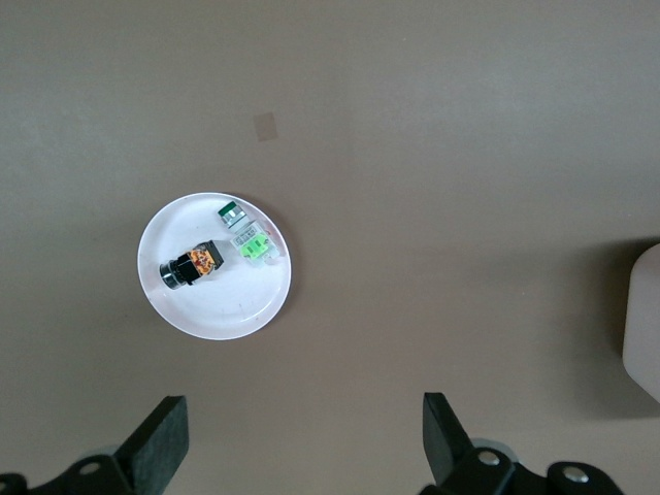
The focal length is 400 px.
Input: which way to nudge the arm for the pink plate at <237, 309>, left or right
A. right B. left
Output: B
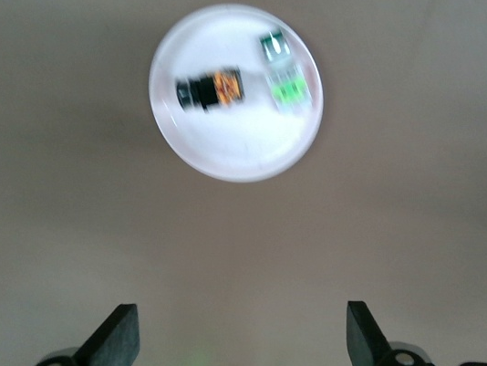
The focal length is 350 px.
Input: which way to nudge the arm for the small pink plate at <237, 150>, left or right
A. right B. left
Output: B
